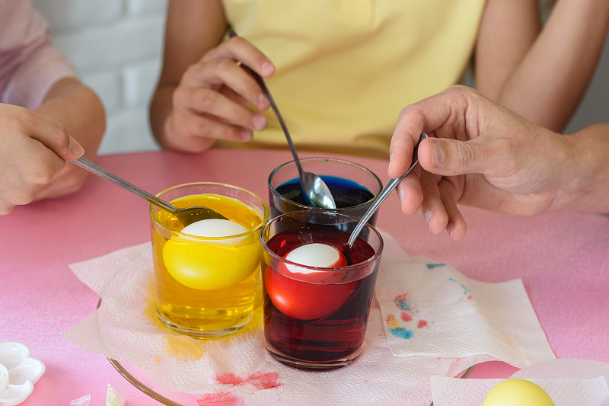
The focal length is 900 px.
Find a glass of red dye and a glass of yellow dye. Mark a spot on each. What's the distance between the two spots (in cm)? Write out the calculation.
Glass of red dye: at (317, 292), depth ≈ 53.9 cm
Glass of yellow dye: at (208, 260), depth ≈ 55.8 cm
Gap in the image plane ≈ 6.9 cm
Depth gap = 55.8 - 53.9 = 1.9 cm
Straight-line distance = √(gap in the image plane² + depth gap²) = √(6.9² + 1.9²) = 7.2 cm
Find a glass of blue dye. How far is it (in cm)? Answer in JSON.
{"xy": [339, 183], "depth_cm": 66.4}
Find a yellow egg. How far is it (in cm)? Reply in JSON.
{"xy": [210, 263], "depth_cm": 55.9}
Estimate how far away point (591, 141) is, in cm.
69.9
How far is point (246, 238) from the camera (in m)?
0.560
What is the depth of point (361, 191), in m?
0.654
